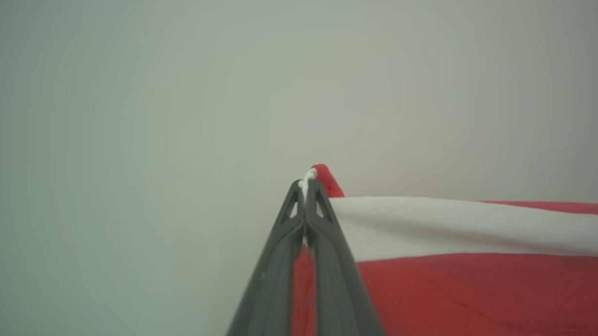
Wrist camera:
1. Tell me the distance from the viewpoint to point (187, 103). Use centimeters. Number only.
30.2
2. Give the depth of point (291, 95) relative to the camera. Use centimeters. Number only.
32.7
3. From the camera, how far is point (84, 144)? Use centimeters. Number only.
27.9
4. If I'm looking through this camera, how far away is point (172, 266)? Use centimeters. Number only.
33.0
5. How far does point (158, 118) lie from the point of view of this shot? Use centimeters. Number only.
29.6
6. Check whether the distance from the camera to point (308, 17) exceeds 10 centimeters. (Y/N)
Y
